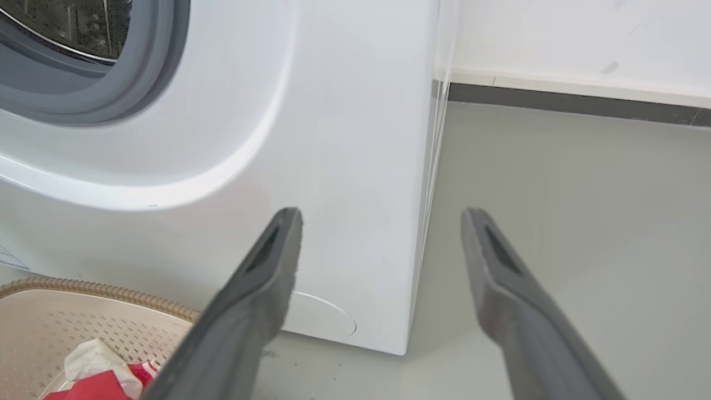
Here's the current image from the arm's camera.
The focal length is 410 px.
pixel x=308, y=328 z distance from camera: 47.6 cm
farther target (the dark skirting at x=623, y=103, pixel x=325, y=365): The dark skirting at x=623, y=103
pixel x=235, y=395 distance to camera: 6.9 cm
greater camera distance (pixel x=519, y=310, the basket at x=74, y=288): The basket at x=74, y=288
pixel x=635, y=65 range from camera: 71.4 cm
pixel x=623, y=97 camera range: 75.0 cm
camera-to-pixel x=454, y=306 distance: 54.4 cm
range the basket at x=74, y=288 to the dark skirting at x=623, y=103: 93.3 cm
